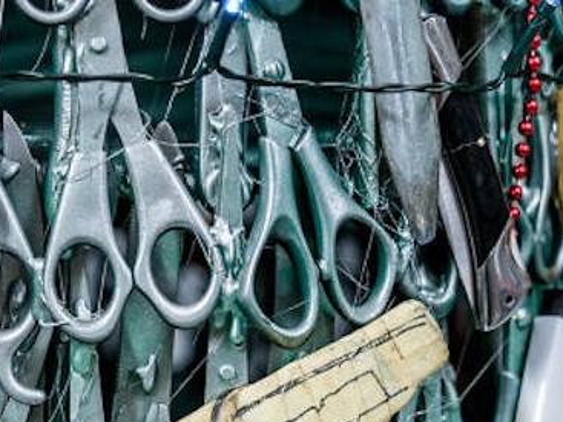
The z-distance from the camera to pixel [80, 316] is 74 centimeters.
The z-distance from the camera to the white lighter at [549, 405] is 79 centimeters.
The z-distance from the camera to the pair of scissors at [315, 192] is 75 centimeters.
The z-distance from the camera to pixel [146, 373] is 74 centimeters.
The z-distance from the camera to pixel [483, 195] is 77 centimeters.
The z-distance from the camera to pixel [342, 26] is 76 centimeters.
